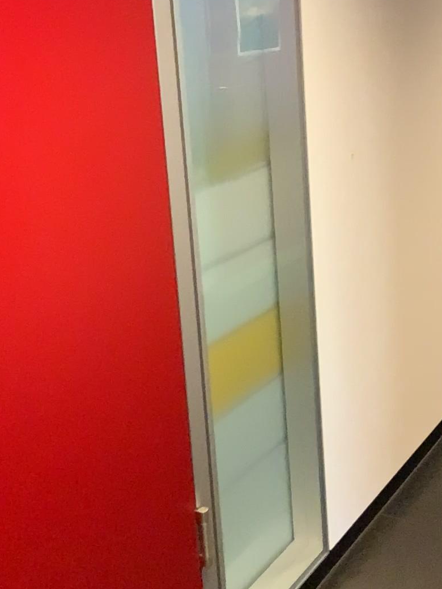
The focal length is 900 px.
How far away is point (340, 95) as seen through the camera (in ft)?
7.03

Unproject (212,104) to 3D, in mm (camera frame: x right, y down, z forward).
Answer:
(-18, -403, 1890)

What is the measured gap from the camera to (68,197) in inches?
55.8

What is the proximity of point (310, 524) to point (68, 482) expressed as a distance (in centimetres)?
99

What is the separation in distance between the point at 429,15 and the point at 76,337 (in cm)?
167

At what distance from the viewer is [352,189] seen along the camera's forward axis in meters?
2.24

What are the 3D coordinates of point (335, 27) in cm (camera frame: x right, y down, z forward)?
(27, -63, 209)

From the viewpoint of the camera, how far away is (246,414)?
86.0 inches

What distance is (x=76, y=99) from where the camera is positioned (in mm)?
1402

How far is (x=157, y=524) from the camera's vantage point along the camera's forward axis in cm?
174

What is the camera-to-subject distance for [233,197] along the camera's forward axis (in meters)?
2.02

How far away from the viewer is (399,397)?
8.86 ft

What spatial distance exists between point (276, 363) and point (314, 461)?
27 centimetres

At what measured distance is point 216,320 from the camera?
2020mm

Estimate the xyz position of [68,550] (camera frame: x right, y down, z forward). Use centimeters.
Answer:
(-25, 41, 152)
